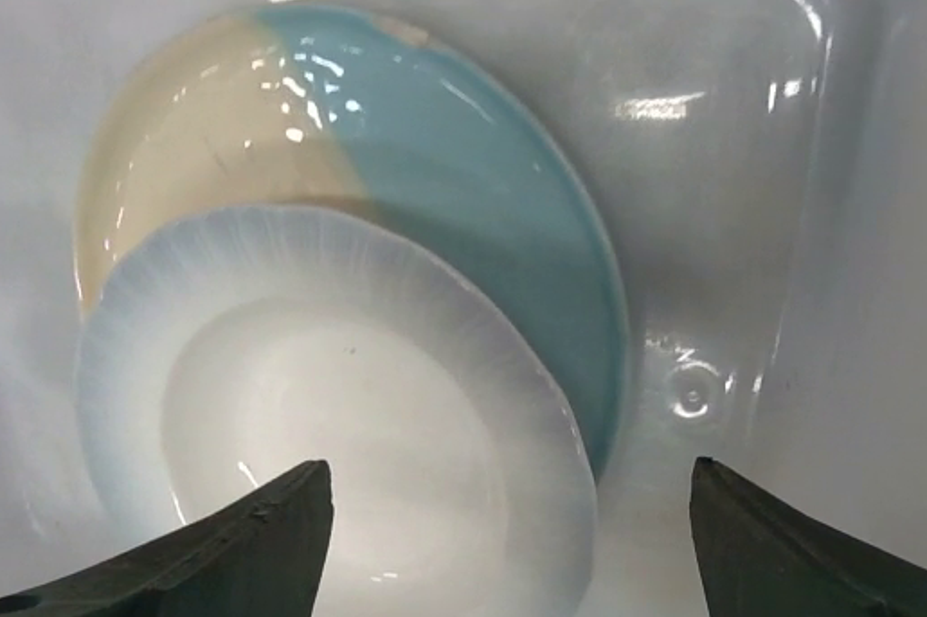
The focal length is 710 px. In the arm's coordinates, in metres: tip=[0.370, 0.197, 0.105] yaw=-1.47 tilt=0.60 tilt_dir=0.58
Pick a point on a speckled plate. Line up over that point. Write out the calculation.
Speckled plate: at (319, 105)
Where the gripper would land: (561, 407)
Offset right in the picture ≈ -0.086 m
Offset up in the picture ≈ 0.077 m
Picture right, in the arm's axes = (cos(yaw), sin(yaw)) = (cos(-1.47), sin(-1.47)) = (0.101, -0.995)
Picture up, in the arm's axes = (-sin(yaw), cos(yaw)) = (0.995, 0.101)
Move = offset right × picture right + offset up × picture up = -0.086 × (0.101, -0.995) + 0.077 × (0.995, 0.101) = (0.068, 0.093) m
Target = tip + move = (0.370, 0.197) + (0.068, 0.093) = (0.438, 0.290) m
Length of the move = √(0.068² + 0.093²) = 0.115 m
Lined up before moving (within 0.02 m)? 0.115 ≥ 0.02, so no
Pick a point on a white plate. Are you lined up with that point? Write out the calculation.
White plate: at (267, 339)
Where the gripper would land: (561, 407)
Offset right in the picture ≈ -0.105 m
Offset up in the picture ≈ 0.005 m
Picture right, in the arm's axes = (cos(yaw), sin(yaw)) = (cos(-1.47), sin(-1.47)) = (0.101, -0.995)
Picture up, in the arm's axes = (-sin(yaw), cos(yaw)) = (0.995, 0.101)
Move = offset right × picture right + offset up × picture up = -0.105 × (0.101, -0.995) + 0.005 × (0.995, 0.101) = (-0.006, 0.105) m
Target = tip + move = (0.370, 0.197) + (-0.006, 0.105) = (0.364, 0.302) m
Length of the move = √((-0.006)² + 0.105²) = 0.105 m
Lined up (within 0.02 m)? 0.105 ≥ 0.02, so no
